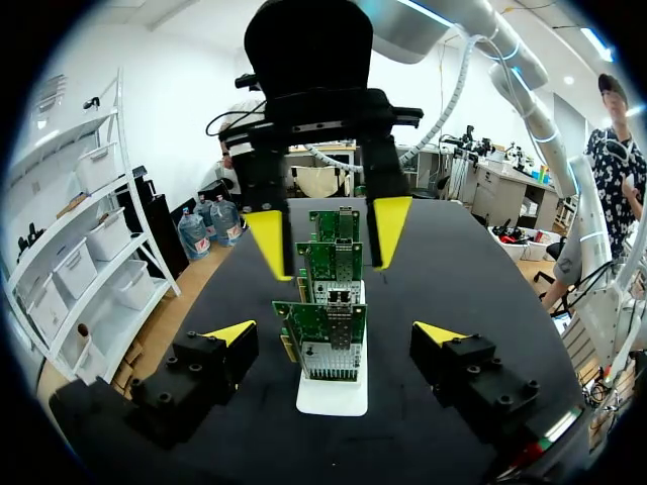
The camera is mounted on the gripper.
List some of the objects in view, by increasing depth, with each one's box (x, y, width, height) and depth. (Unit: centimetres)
1. green circuit board: [273, 301, 94, 80], 15.3 cm
2. white plastic stand: [296, 281, 72, 136], 20.0 cm
3. green circuit board: [296, 243, 67, 38], 21.2 cm
4. green circuit board: [309, 207, 51, 36], 26.6 cm
5. gray desk: [472, 161, 87, 69], 141.7 cm
6. large water bottle: [178, 208, 32, 52], 159.6 cm
7. large water bottle: [211, 195, 32, 52], 177.3 cm
8. large water bottle: [193, 194, 23, 46], 182.0 cm

